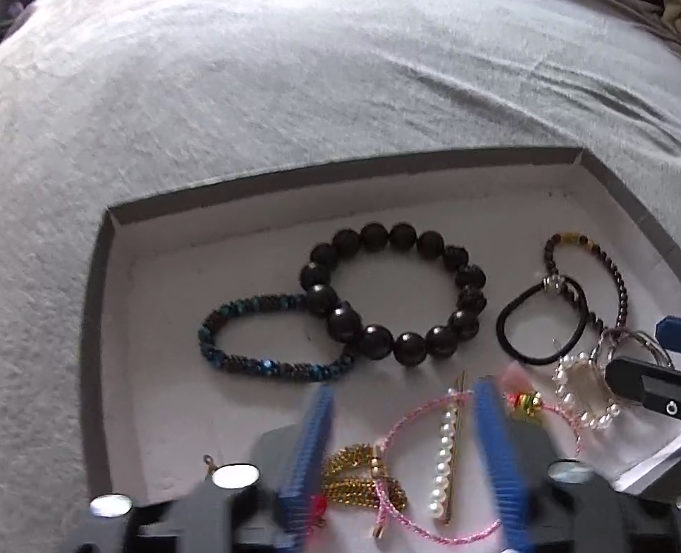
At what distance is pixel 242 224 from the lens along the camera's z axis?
219 mm

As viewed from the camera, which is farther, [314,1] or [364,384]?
[314,1]

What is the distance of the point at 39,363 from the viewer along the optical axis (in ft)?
0.560

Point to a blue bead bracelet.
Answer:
(272, 339)

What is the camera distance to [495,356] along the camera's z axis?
18.9 centimetres

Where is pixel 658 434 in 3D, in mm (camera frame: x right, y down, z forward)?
(154, 79, 162)

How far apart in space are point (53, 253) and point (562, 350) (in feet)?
0.915

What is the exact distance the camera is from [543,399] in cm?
17.2

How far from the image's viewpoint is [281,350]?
184 mm

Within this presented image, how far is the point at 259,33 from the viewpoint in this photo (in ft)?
1.342

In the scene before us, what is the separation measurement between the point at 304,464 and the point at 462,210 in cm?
20.0

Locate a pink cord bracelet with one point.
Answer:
[383,485]

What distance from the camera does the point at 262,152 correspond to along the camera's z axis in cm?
27.3

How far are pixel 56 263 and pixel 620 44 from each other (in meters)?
0.869

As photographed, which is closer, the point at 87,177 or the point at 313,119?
the point at 87,177

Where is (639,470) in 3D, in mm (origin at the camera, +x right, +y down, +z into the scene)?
(123, 84, 138)

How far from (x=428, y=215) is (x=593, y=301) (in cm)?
10.7

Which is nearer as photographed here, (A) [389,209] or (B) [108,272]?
(B) [108,272]

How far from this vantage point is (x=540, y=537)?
5.7 cm
